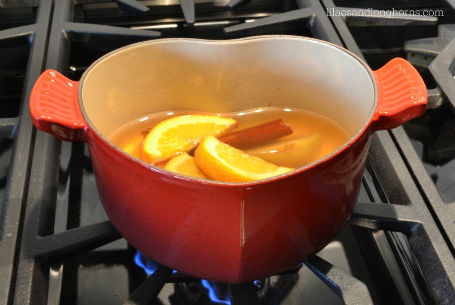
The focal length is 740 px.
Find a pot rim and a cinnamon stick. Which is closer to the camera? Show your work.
Pot rim: at (223, 183), depth ≈ 44.9 cm
Cinnamon stick: at (257, 135), depth ≈ 61.4 cm
Comparison: 44.9 < 61.4
Closer to the camera: pot rim
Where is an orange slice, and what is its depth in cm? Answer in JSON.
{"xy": [232, 163], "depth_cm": 53.7}
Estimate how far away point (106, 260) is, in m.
0.579
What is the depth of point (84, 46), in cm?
75.6
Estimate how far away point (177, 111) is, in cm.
64.7
